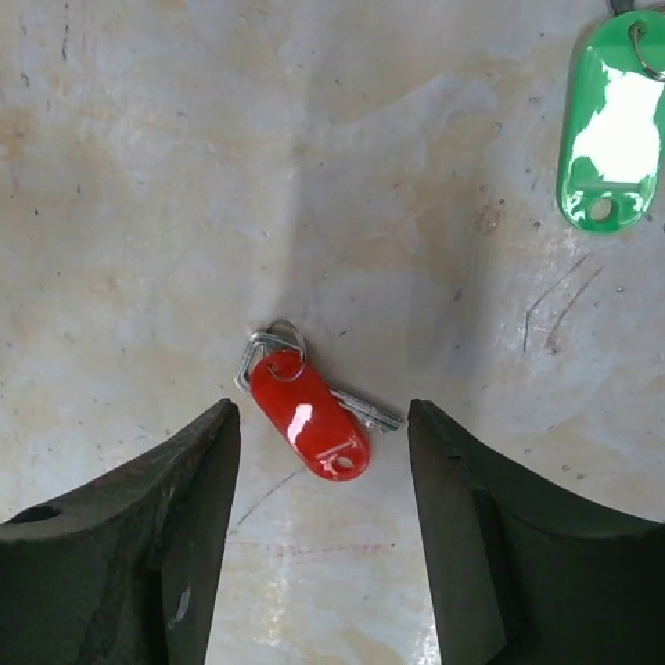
After rotating the picture half a turn, is the red key at pixel (323, 432) on the right or left of the green key at pixel (622, 111)?
A) right
B) left
Answer:
A
Is pulling the red key at pixel (323, 432) to the left in the photo a way to move it away from the green key at pixel (622, 111)?
A) yes
B) no
Answer:
A
